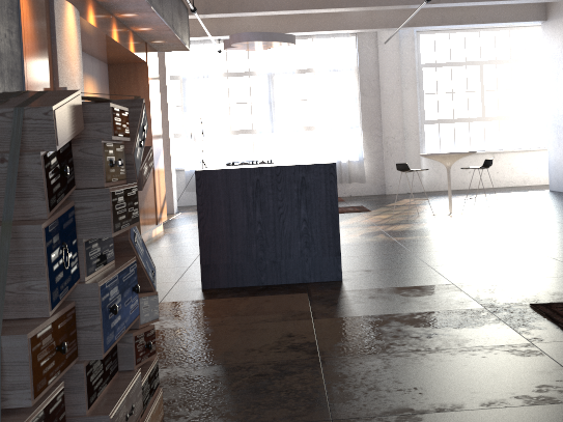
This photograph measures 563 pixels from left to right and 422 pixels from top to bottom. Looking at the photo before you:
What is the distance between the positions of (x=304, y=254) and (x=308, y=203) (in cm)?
41

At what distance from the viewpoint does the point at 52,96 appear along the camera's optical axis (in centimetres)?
263

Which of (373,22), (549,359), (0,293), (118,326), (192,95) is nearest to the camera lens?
(0,293)

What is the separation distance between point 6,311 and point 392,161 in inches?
744

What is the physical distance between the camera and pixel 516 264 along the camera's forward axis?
7.75 meters

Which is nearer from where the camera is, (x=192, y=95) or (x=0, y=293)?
(x=0, y=293)

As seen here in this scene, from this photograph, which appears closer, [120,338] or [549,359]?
[120,338]

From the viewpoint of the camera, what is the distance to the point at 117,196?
291 centimetres

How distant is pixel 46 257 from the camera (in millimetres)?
2436

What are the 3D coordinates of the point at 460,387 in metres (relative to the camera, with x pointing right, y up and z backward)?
(0.78, -0.76, -3.97)

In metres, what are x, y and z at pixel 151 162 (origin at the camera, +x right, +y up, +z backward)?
(-0.52, 0.20, -3.71)

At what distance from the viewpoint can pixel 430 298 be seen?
6341 millimetres

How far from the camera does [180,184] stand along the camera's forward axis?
2116 cm

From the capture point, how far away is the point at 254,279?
7.49m

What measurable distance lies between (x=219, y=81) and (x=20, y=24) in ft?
53.7

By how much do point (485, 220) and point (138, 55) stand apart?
5.15m

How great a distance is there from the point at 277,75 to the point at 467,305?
614 inches

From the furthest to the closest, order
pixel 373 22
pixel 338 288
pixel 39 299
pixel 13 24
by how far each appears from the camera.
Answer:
pixel 373 22 > pixel 338 288 > pixel 13 24 > pixel 39 299

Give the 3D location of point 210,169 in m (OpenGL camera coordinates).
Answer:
(-0.57, 0.34, -7.49)

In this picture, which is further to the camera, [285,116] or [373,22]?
[285,116]

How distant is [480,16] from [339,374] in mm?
15115

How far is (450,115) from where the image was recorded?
21361 mm

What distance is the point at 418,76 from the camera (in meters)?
21.2
